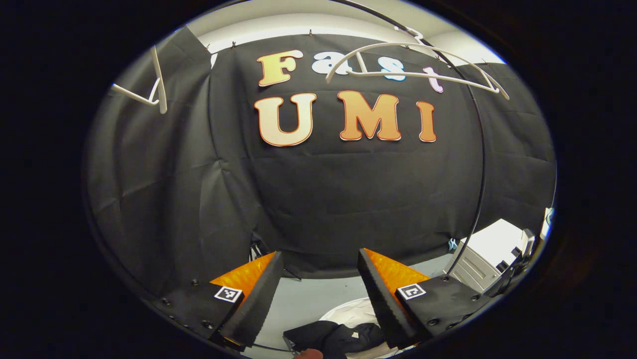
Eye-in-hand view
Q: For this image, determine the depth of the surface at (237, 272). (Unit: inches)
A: 3.5 inches
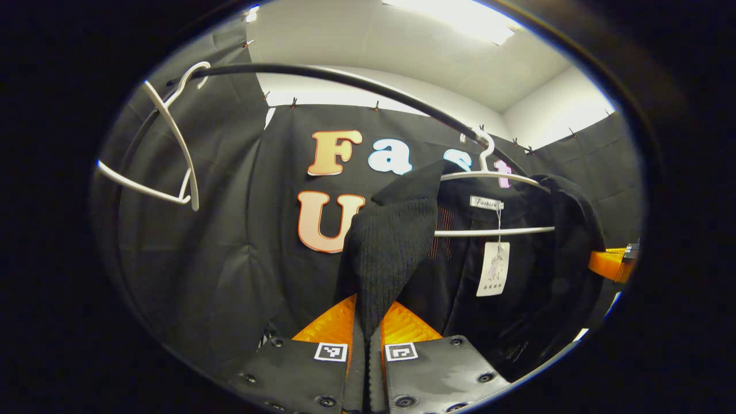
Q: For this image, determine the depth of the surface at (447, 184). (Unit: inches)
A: 9.8 inches
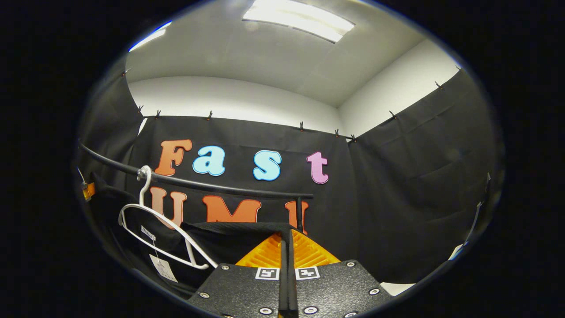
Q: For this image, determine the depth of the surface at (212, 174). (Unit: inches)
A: 34.0 inches
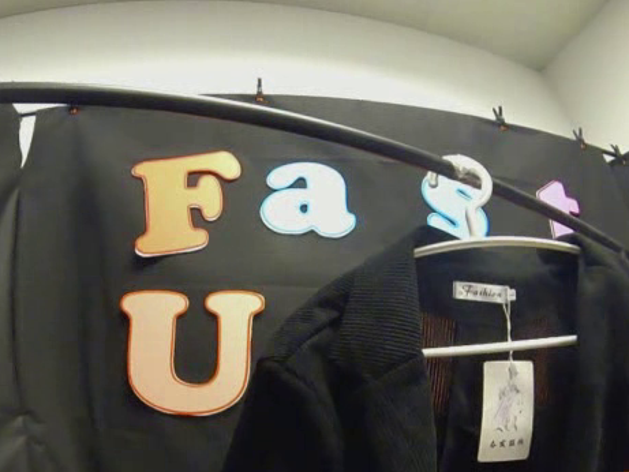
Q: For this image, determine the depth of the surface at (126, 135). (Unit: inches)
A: 43.0 inches
